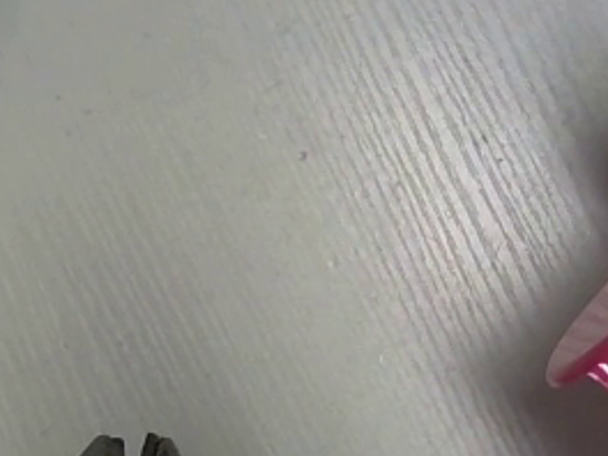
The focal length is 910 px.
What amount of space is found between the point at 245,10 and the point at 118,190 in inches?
2.70

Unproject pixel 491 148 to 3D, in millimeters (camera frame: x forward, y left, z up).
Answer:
(284, -55, 23)

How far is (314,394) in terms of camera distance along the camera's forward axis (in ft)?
0.91

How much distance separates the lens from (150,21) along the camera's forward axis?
0.30m

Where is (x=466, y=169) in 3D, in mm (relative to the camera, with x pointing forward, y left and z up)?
(284, -47, 17)

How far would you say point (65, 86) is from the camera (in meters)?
0.30

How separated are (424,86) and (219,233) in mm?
76

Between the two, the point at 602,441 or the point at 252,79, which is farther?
the point at 252,79

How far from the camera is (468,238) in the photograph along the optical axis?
0.921 ft

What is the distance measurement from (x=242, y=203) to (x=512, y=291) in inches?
3.35

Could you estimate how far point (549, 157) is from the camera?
0.927 feet

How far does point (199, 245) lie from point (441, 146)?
79mm

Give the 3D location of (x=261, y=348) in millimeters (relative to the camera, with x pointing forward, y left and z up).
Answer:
(280, 13, -37)

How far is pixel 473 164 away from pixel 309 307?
0.06 meters

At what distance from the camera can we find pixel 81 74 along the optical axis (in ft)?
0.97

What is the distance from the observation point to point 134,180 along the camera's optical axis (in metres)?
0.29

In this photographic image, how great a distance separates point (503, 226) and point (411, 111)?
0.04 meters

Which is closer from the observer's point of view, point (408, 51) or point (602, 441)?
point (602, 441)

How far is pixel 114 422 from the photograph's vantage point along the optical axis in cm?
27.9

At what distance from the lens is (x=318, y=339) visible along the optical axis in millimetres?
279
